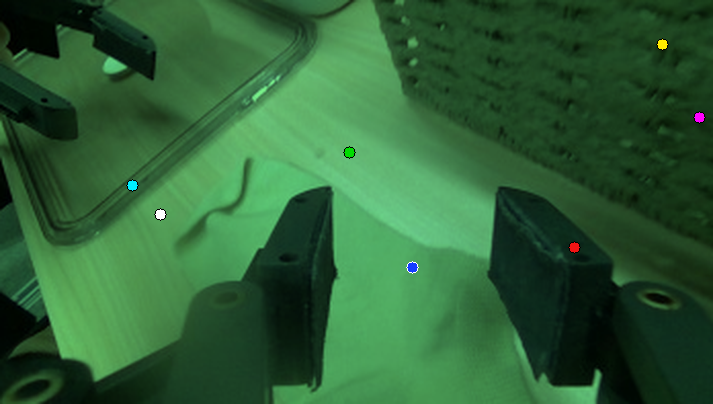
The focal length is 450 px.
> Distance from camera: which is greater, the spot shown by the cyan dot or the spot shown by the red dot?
The spot shown by the cyan dot.
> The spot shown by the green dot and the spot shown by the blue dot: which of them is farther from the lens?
The spot shown by the green dot.
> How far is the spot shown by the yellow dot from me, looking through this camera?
10.4 cm.
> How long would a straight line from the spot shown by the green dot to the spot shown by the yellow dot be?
13.8 cm.
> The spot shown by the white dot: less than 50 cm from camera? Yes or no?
Yes.
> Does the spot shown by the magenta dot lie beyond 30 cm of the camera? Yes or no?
No.
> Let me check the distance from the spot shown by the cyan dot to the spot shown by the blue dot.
17.4 cm.
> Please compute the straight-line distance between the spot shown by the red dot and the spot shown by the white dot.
21.8 cm.
